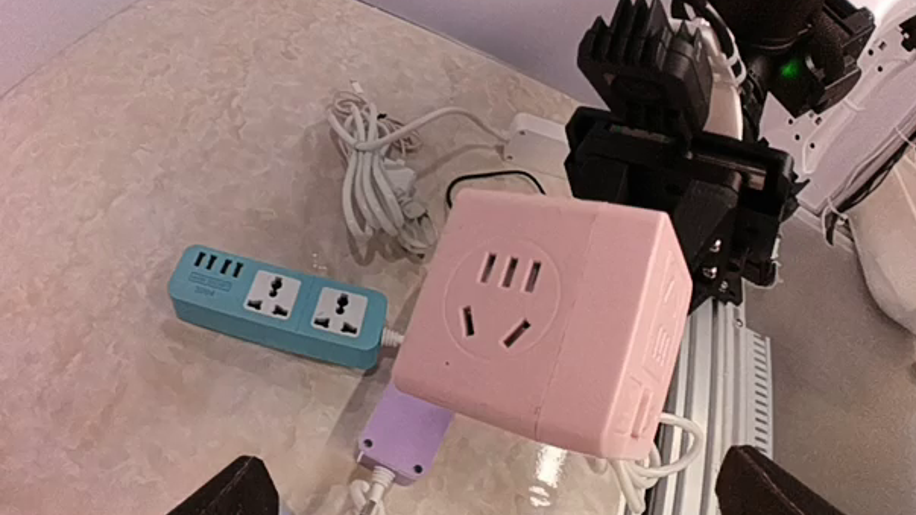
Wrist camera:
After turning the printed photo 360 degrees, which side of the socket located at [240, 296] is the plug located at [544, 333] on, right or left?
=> Right.
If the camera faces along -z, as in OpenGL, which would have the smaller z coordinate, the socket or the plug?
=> The socket.
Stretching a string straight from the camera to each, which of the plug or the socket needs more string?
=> The socket.
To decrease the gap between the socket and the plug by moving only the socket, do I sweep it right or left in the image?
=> Right.
